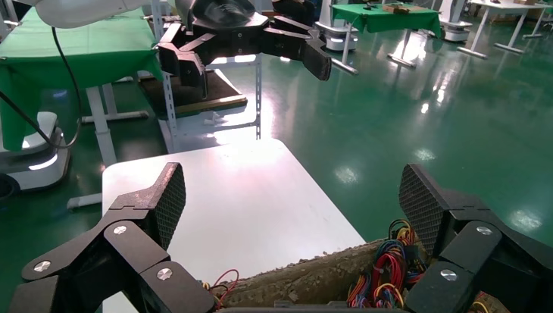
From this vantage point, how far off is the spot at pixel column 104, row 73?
approx. 1098mm
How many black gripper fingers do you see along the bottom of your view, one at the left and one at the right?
Two
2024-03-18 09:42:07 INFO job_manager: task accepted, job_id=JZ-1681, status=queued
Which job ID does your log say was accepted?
JZ-1681
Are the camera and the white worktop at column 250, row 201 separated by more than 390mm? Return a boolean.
true
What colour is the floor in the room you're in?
Glossy green
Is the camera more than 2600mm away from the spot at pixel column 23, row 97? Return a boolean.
false
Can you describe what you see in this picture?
A bare white table stands on a shiny green floor in front of my black gripper fingers, with another black gripper above it, bundles of coloured wires at the bottom, and more tables in the background.
